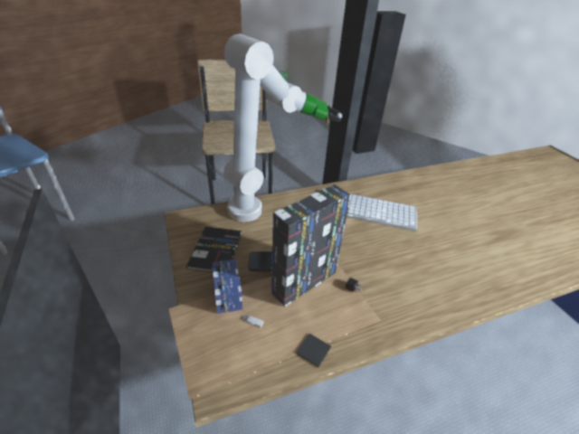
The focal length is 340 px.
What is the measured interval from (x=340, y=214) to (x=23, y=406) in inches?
30.38

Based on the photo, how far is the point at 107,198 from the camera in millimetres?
2362

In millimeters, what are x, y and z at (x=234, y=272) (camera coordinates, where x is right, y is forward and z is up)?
(-142, 892, -144)

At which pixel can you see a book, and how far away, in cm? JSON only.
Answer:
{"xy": [213, 248], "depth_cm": 104.6}

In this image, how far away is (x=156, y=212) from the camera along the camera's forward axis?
2.268 meters

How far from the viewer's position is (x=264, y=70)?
0.900 metres

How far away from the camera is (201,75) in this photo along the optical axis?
2.107 metres

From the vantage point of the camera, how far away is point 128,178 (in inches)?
100.76

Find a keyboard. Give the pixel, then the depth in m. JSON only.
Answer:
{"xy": [383, 212], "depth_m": 1.212}

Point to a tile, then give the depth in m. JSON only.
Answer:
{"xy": [313, 350], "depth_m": 0.808}

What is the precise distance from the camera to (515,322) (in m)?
1.737

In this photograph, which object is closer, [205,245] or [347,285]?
[347,285]

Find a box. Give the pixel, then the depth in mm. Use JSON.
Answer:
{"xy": [307, 242], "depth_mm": 807}

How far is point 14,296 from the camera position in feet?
2.386

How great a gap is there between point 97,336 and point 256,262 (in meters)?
0.703

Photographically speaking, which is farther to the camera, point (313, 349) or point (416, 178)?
point (416, 178)

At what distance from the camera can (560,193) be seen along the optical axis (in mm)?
1391

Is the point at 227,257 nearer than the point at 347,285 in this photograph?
No

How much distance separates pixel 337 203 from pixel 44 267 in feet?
2.576

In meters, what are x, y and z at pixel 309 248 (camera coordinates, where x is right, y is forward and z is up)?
(0.049, 0.829, -0.075)

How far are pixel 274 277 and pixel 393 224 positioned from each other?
507 mm
